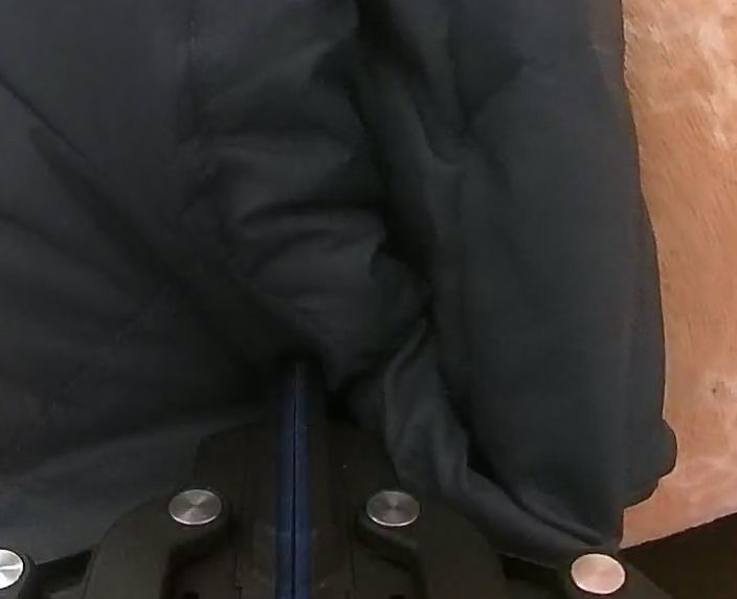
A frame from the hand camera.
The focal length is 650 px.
### Between the spot at pixel <163, 56> and the spot at pixel <103, 458>, which is further from where the shot was taken?
spot at pixel <103, 458>

### Checking: how far is the jacket at pixel <154, 64> from my camera right now? In centimeters, please.
8.9

### the depth at the spot at pixel <143, 416>? In centimeters, please.
10.9

### Tell me: the spot at pixel <538, 339> or the spot at pixel <675, 153>, which is nearer the camera?
spot at pixel <538, 339>

### For this image, determine the depth of the spot at pixel <509, 237>. In centimeters, please.
9.0

